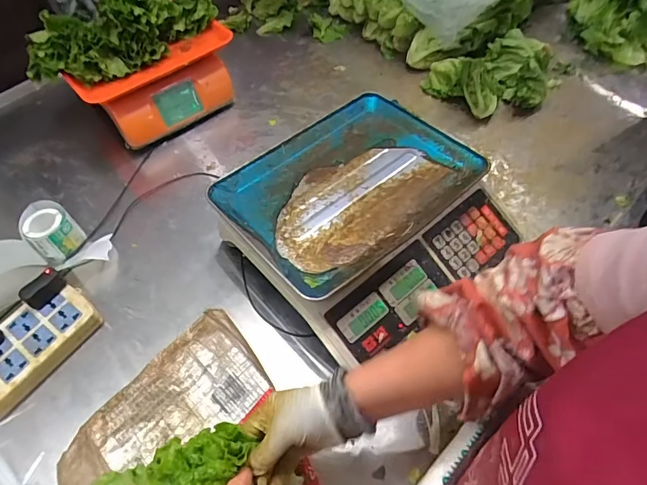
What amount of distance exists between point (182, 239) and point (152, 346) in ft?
0.58

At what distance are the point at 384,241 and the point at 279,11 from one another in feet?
2.41

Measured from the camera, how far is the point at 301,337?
0.58 metres

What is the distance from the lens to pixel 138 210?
704 millimetres

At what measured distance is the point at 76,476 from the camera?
1.534 feet

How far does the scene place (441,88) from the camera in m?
0.84

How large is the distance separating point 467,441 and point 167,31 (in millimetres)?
800

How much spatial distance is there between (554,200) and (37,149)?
2.975 feet

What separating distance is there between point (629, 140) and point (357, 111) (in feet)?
1.55

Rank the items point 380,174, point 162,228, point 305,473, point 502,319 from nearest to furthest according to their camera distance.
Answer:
1. point 502,319
2. point 305,473
3. point 380,174
4. point 162,228

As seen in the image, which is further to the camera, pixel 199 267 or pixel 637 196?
pixel 637 196

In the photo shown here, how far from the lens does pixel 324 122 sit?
0.66 m

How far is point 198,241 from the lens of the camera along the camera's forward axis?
2.174 feet

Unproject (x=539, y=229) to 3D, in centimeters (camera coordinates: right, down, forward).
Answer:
(32.0, -2.0, 67.4)

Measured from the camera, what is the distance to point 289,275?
50.8 centimetres

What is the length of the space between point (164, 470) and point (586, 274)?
38.8 cm

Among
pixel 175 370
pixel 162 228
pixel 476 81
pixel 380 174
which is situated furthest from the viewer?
pixel 476 81

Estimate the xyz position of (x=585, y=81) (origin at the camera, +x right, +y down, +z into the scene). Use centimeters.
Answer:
(50.1, -31.3, 87.4)

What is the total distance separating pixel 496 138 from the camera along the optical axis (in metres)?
0.79

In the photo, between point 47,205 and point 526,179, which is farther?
point 526,179

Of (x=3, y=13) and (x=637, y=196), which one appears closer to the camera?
(x=637, y=196)

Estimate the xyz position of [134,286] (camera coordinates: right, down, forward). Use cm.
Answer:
(-28.2, 6.5, 62.1)

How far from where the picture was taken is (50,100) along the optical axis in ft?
2.91
